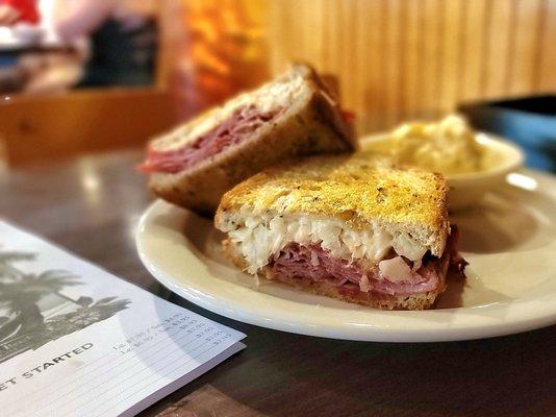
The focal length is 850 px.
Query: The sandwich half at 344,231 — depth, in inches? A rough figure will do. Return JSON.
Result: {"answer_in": 15}
